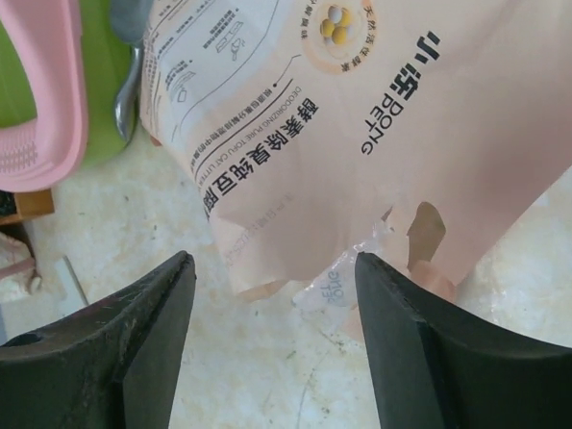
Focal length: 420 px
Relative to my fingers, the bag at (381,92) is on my right.
